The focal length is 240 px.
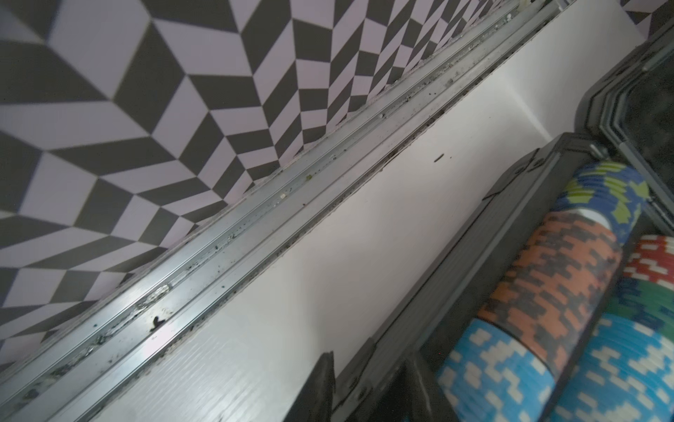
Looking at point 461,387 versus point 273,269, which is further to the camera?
point 273,269

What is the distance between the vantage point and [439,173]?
7.67 inches

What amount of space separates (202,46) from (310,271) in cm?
13.1

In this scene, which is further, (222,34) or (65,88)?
(222,34)

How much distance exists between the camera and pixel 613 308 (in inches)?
4.88

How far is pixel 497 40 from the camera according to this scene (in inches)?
9.66

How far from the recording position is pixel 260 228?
17.7 cm

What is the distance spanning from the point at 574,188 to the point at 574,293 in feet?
0.202

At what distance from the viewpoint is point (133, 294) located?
15.3 centimetres

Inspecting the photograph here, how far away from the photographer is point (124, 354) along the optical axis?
0.148 meters

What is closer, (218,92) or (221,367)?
(218,92)

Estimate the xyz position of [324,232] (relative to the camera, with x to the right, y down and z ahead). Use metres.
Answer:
(-0.016, 0.012, 0.178)

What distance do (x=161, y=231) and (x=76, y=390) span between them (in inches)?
3.92

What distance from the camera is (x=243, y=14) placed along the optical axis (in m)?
0.086

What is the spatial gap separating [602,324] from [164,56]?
224 mm

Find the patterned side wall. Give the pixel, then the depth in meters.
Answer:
(146, 109), 0.088 meters

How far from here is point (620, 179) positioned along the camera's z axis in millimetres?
135

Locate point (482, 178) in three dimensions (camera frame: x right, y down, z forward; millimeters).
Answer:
(114, -29, 198)
